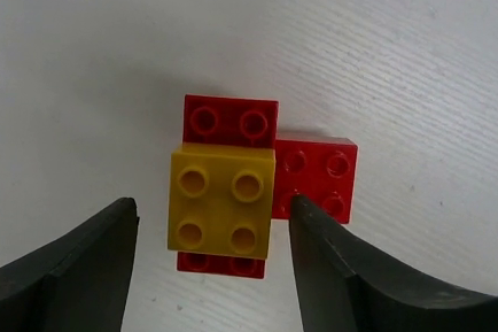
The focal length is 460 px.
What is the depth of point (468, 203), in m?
0.21
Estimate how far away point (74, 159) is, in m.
0.21
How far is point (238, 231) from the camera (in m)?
0.14
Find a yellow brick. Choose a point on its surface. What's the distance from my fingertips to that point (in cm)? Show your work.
Where the fingertips would meet: at (212, 205), depth: about 14.9 cm
Yellow brick: at (222, 184), depth: about 13.5 cm
Forward = object depth - fingertip depth = 13.5 - 14.9 = -1.4 cm
Right of the fingertips: about 0.3 cm
Down from the fingertips: about -0.8 cm
Distance = sqrt(forward^2 + right^2 + down^2) = sqrt((-1.4)^2 + 0.3^2 + (-0.8)^2) = 1.6 cm
